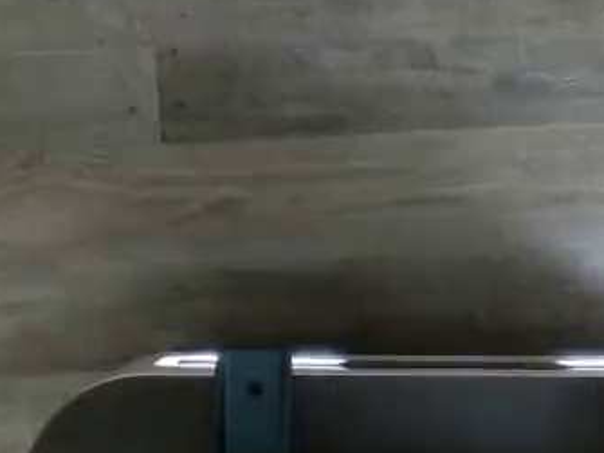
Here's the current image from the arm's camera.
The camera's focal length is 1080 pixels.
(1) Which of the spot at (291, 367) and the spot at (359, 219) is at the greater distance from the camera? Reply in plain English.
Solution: Comparing how far the spot at (291, 367) and the spot at (359, 219) are from the camera, the farther is the spot at (359, 219).
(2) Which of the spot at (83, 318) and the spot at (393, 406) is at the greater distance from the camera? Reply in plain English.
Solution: Comparing how far the spot at (83, 318) and the spot at (393, 406) are from the camera, the farther is the spot at (83, 318).
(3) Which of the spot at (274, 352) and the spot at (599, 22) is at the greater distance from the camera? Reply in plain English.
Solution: Comparing how far the spot at (274, 352) and the spot at (599, 22) are from the camera, the farther is the spot at (599, 22).
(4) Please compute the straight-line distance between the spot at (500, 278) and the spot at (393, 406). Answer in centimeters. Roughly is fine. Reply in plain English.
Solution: The spot at (393, 406) lies at a distance from the spot at (500, 278) of about 35 centimetres.
